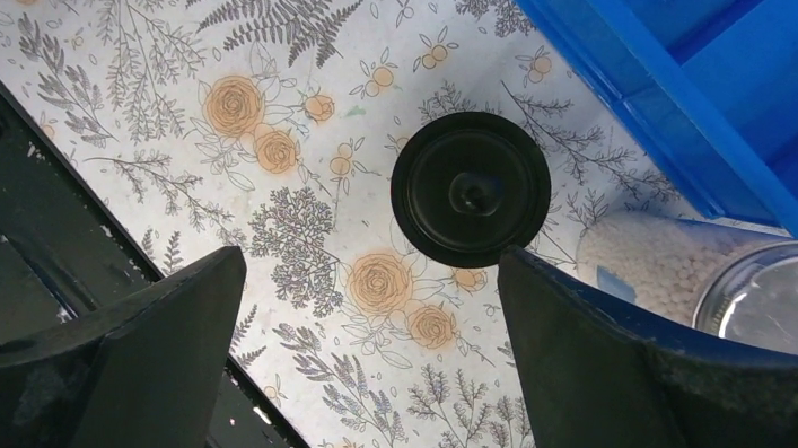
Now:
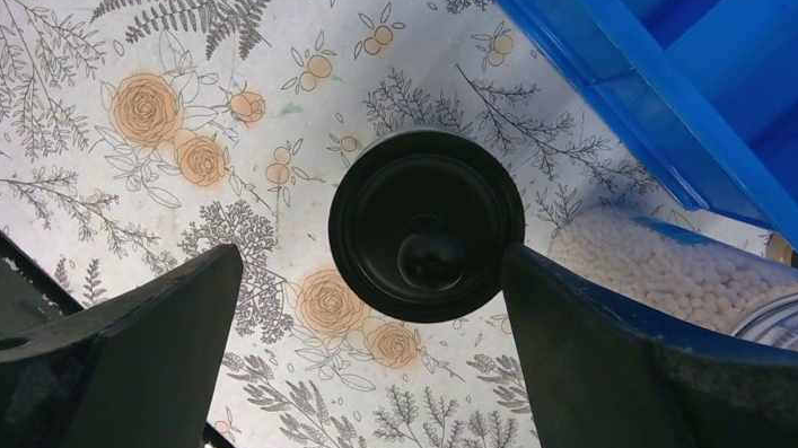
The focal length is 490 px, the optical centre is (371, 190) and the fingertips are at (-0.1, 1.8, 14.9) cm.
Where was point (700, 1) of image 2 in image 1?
[716, 31]
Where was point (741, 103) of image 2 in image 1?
[757, 124]
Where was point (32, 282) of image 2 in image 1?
[122, 248]
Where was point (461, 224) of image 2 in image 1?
[500, 184]
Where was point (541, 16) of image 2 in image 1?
[577, 41]
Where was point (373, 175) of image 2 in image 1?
[420, 153]
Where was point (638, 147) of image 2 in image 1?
[660, 157]
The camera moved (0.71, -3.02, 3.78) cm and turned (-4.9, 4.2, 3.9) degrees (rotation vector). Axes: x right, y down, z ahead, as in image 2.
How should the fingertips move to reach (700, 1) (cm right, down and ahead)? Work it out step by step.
Match in image 1: (716, 31)
Lens distortion: small
With the camera's turn undone = (716, 31) rotated by (4.9, -4.2, -3.9) degrees = (662, -30)
Disparity in x = 662 - 700 = -38 px
Pixels from centre = 662 - 371 = 291 px
Depth = (focal length * move right - pixels from centre * move ahead) / disparity = (490 * 0.71 - 291 * 3.78) / (-38) = (347.9 - 1099.98) / (-38) = -752.08 / (-38) = 19.8 cm
Right of the camera: about 13.5 cm
Down from the camera: about -7.7 cm
Offset = (right, down, depth) - fingertips = (13.5, -7.7, 19.8) - (-0.1, 1.8, 14.9) = (13.6, -9.5, 4.9) cm
Between the fingers? no
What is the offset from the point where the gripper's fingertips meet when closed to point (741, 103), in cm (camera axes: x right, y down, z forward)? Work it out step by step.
Match in image 1: (757, 124)
Lens distortion: small
With the camera's turn undone = (757, 124) rotated by (4.9, -4.2, -3.9) degrees = (701, 61)
Disparity in y = 61 - 103 = -42 px
Pixels from centre = 61 - 190 = -129 px
Depth = (focal length * move down - pixels from centre * move ahead) / disparity = (490 * (-3.02) - (-129) * 3.78) / (-42) = (-1479.8 - (-487.62)) / (-42) = -992.18 / (-42) = 23.6 cm
Right of the camera: about 18.1 cm
Down from the camera: about -4.3 cm
Offset = (right, down, depth) - fingertips = (18.1, -4.3, 23.6) - (-0.1, 1.8, 14.9) = (18.2, -6.1, 8.7) cm
Between the fingers? no
